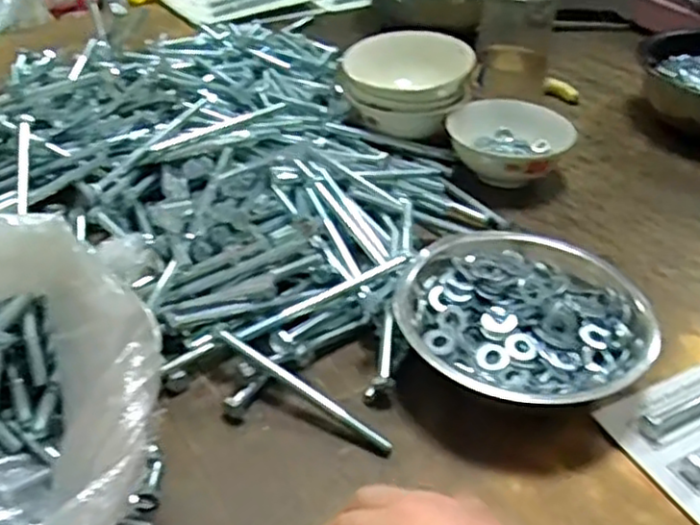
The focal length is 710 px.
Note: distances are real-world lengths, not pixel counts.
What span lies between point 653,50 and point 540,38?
0.254m

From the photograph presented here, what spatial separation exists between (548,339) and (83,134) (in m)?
0.518

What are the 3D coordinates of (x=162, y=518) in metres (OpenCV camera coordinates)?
(-0.117, 0.160, 0.443)

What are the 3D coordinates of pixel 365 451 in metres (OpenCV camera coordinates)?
(0.011, 0.129, 0.485)

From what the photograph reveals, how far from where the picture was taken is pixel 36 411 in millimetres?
415

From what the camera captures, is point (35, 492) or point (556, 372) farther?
point (556, 372)

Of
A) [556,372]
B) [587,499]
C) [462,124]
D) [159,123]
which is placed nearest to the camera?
[587,499]

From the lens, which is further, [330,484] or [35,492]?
[330,484]

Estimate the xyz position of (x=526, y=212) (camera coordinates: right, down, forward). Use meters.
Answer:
(0.183, -0.051, 0.733)

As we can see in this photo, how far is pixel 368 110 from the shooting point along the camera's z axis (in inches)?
31.33

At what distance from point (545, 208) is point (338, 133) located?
0.243 meters

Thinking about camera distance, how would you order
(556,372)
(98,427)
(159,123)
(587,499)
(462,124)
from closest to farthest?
(98,427) → (587,499) → (556,372) → (159,123) → (462,124)

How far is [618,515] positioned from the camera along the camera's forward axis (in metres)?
0.454

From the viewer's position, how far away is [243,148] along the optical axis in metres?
0.727

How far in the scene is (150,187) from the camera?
2.329ft

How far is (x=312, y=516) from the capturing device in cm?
45.0

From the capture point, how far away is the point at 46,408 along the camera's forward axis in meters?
0.417

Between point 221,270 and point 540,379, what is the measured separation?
10.39 inches

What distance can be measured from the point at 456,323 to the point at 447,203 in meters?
0.198

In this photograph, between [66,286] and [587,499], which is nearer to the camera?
[66,286]

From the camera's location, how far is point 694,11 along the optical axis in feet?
3.606

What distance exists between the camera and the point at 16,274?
0.374 m

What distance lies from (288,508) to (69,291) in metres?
0.197
